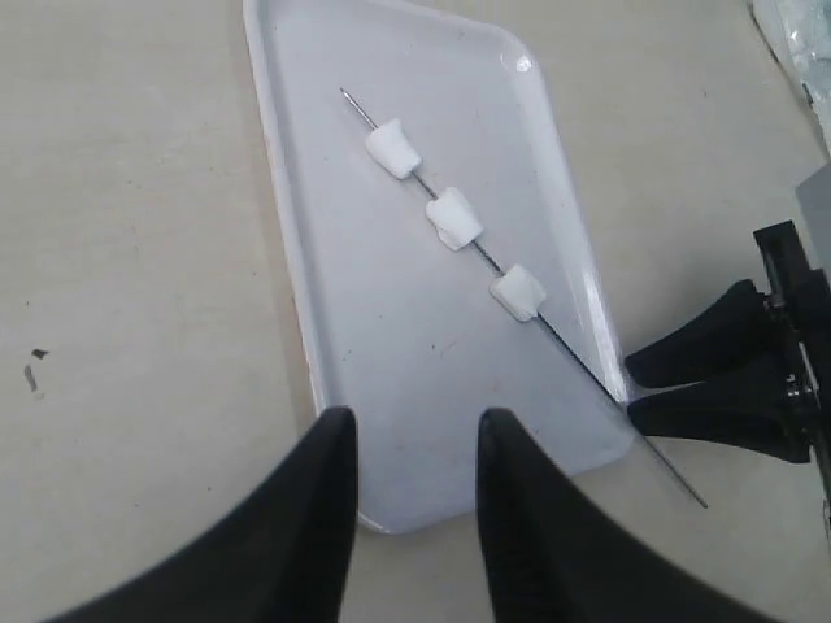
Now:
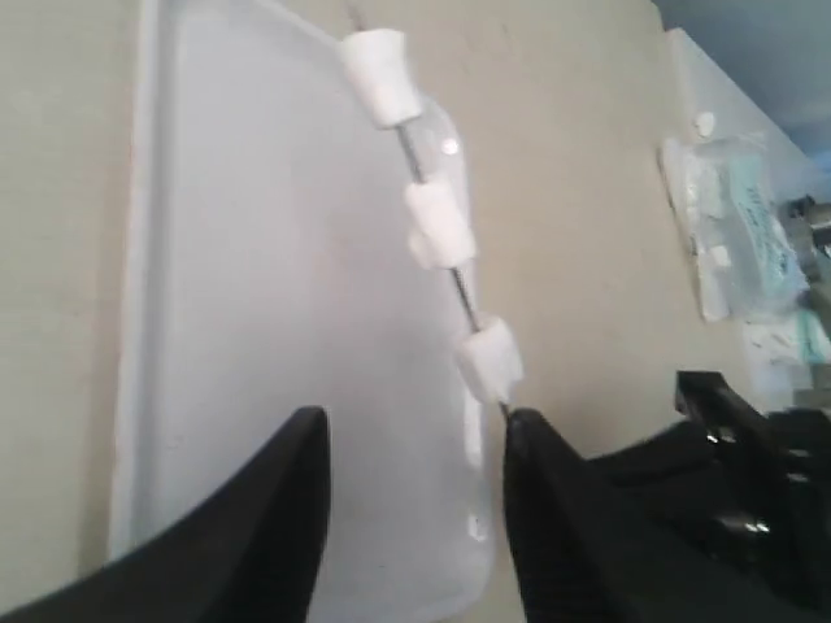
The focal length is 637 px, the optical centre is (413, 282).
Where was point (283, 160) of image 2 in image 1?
[375, 119]
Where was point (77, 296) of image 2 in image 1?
[253, 261]
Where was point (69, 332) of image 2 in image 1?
[255, 289]
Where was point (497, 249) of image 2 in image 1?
[588, 149]
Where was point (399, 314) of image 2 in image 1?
[504, 227]
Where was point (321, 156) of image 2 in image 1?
[406, 107]
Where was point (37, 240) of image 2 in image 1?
[215, 227]
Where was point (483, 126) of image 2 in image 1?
[550, 36]
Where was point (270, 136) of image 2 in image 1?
[360, 102]
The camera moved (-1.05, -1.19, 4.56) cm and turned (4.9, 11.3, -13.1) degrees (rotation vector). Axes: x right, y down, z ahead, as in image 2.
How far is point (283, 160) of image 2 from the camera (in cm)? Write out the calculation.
Match in image 1: (375, 119)
Lens distortion: small
With the camera's turn undone = (375, 119) rotated by (-4.9, -11.3, 13.1) degrees = (281, 153)
Shift in y = 153 - 160 = -7 px, too small to triangulate
Depth ≈ 27.9 cm
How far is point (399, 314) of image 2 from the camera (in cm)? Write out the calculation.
Match in image 1: (504, 227)
Lens distortion: small
With the camera's turn undone = (504, 227) rotated by (-4.9, -11.3, 13.1) degrees = (382, 289)
Shift in y = 289 - 314 = -25 px
Pixels from centre = 289 - 282 = 7 px
Depth = (focal length × move down - pixels from centre × move ahead) / shift = (637 × (-1.19) - 7 × 4.56) / (-25) = (-758.03 - 31.92) / (-25) = -789.95 / (-25) = 31.6 cm
